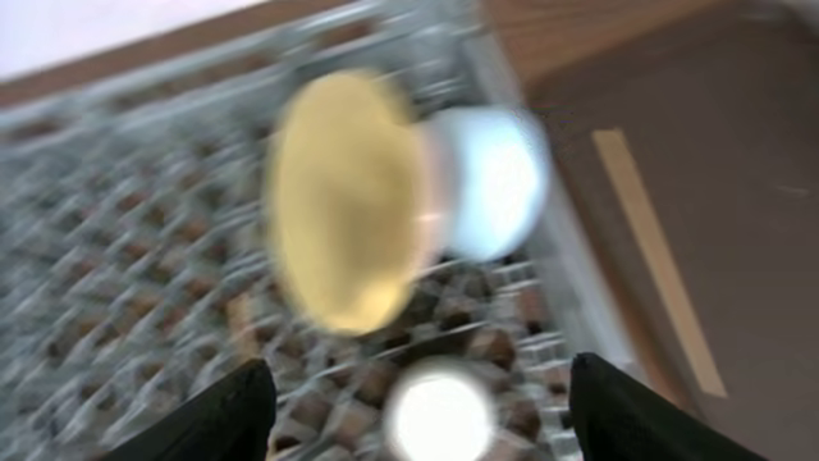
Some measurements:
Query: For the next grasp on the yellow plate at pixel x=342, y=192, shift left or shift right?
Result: left
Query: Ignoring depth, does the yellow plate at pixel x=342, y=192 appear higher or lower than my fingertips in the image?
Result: higher
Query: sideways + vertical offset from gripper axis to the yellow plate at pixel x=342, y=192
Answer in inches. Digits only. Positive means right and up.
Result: [-1.7, -0.8]
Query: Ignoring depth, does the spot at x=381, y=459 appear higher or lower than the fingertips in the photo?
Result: lower
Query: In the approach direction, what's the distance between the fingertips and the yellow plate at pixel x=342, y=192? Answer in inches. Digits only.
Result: 6.9
